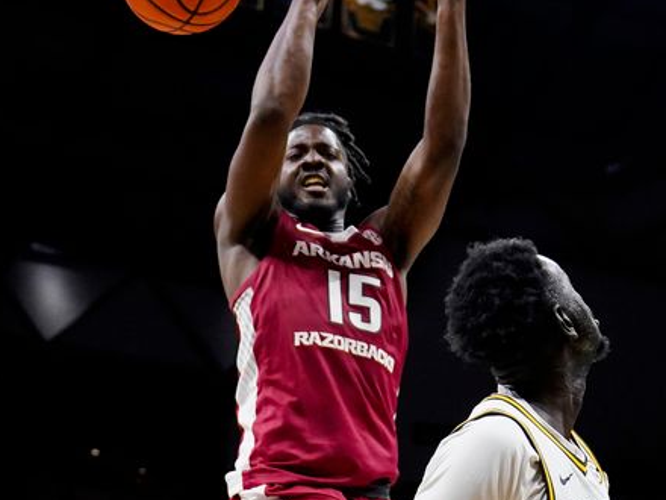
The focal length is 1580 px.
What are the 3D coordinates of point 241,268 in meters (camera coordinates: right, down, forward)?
(-0.21, 0.04, 3.62)

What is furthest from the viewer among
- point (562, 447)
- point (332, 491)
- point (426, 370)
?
point (426, 370)

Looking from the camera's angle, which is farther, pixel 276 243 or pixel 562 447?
pixel 276 243

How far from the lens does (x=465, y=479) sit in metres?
2.50

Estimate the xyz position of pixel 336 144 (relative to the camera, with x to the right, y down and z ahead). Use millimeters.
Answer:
(9, -259, 3894)

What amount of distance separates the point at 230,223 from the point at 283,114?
0.28 meters

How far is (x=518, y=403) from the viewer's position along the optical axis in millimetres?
2666

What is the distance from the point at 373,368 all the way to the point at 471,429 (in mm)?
991

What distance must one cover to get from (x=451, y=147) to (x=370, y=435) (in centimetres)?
77

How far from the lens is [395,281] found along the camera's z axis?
3.77 meters

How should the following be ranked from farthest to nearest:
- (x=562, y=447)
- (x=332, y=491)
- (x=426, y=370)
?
(x=426, y=370), (x=332, y=491), (x=562, y=447)

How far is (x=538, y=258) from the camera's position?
2.78 m

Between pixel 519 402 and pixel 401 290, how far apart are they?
42.3 inches

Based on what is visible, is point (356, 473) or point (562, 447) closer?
point (562, 447)

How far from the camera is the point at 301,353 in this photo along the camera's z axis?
348 cm

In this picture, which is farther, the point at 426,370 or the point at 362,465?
the point at 426,370

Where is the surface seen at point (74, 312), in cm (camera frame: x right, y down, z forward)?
(-251, 61, 1547)

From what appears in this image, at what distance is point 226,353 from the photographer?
52.9 ft

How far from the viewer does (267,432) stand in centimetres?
342

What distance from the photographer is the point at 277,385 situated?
3.46 meters

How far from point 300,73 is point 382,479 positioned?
0.93 meters

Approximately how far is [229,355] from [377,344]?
41.4 ft

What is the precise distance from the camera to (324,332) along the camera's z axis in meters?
3.51
